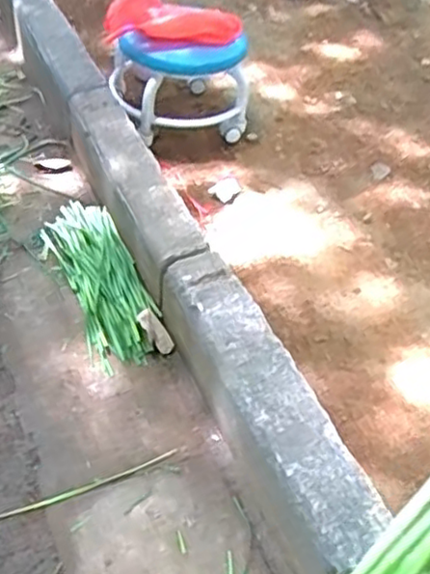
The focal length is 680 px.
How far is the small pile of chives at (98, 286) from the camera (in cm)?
113.1
